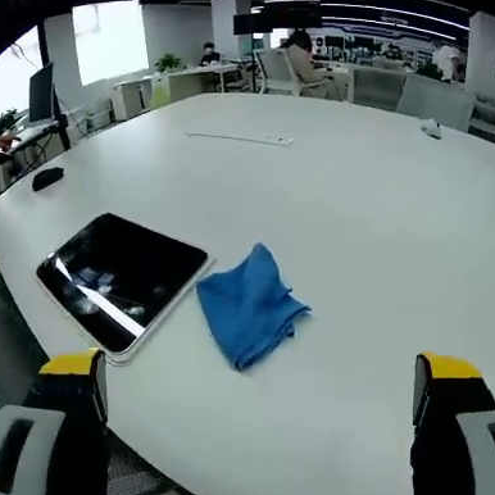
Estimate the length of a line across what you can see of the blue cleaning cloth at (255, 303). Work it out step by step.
Physical span ≈ 8.1 cm
Edge pixels: (211, 332), (283, 285)
Apparent span = sqrt((283 - 211)^2 + (332 - 285)^2) = 86 px
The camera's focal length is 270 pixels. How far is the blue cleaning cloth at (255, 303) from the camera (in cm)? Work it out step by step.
Depth = focal length * physical span / apparent span = 270 * 8.1 / 86 = 25.4 cm
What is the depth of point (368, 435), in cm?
14.7
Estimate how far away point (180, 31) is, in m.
4.46
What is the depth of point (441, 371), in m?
0.07
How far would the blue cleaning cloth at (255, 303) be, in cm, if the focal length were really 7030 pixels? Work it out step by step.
Depth = focal length * physical span / apparent span = 7030 * 8.1 / 86 = 662.1 cm
